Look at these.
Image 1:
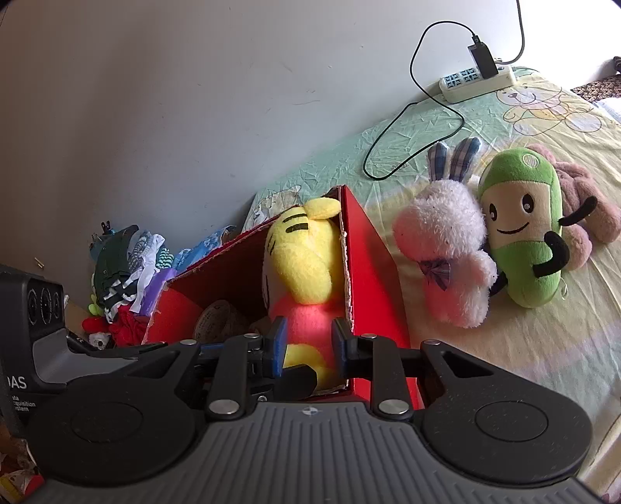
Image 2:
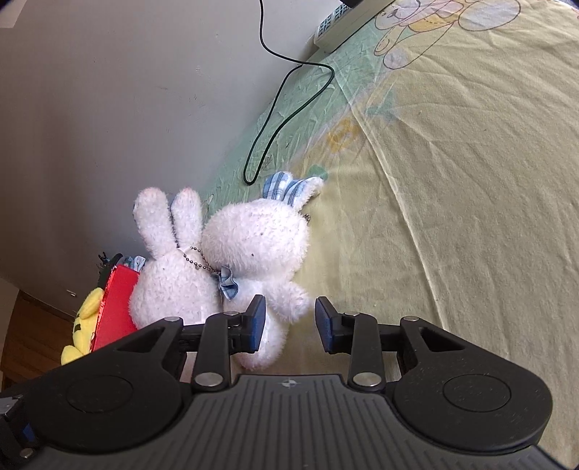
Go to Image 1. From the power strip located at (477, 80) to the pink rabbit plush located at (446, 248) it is 467 millimetres.
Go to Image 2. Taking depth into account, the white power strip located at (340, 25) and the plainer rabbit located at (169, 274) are 398 millimetres apart.
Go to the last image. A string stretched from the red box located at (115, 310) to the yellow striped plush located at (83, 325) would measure 38 millimetres.
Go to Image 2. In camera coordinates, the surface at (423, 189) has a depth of 138 millimetres.
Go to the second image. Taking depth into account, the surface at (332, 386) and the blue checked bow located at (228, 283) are 131 millimetres apart.
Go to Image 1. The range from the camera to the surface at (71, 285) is 1254 millimetres.
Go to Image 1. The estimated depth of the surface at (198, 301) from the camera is 407 millimetres.
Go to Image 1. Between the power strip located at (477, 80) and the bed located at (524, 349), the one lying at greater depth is the power strip.
